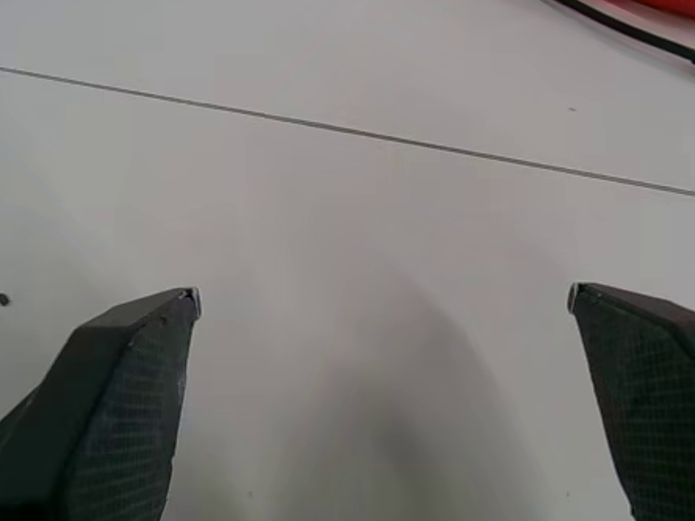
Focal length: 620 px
dist the spot at pixel [165, 474] to the spot at pixel [320, 268] (inches): 2.8
the spot at pixel [320, 268] range from camera (inches): 5.8
farther from lens, the spot at pixel [471, 149] or the spot at pixel [680, 492]: spot at pixel [471, 149]
camera-to-spot at pixel [324, 301] distance (inches): 5.5
the spot at pixel [282, 288] observed depth (inches): 5.6
camera range to the spot at pixel [165, 474] (inches): 3.3
the spot at pixel [404, 365] distance from lens (inches): 5.0
the spot at pixel [404, 365] → the spot at pixel [680, 492] length (inches): 2.5
